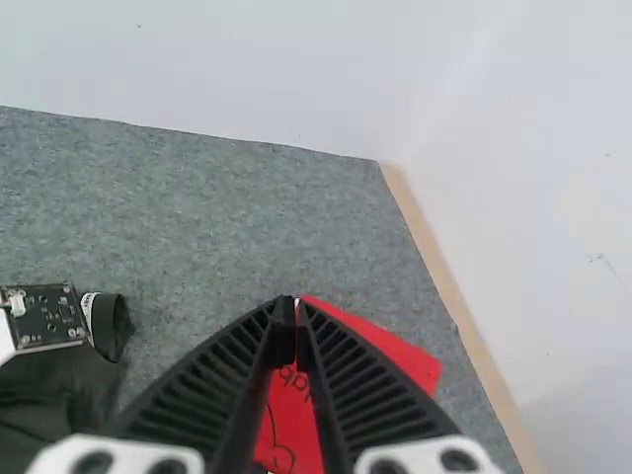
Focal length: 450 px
(1) What is the distance between the camera and pixel (384,64)?
Solution: about 0.549 meters
(2) What is the distance between the camera and pixel (178,80)?
Solution: about 0.513 meters
(3) What is the distance between the camera and pixel (565,321)?
Solution: about 0.499 meters
(4) What is the distance between the camera and pixel (381,185)?
Solution: about 0.658 meters
(5) What is the distance between the camera and pixel (46,128)?
Solution: about 0.496 meters
(6) What is the distance between the camera and pixel (280,168)?
Solution: about 0.599 meters
(7) What distance separates pixel (246,379) from the camera?
Solution: about 0.097 meters
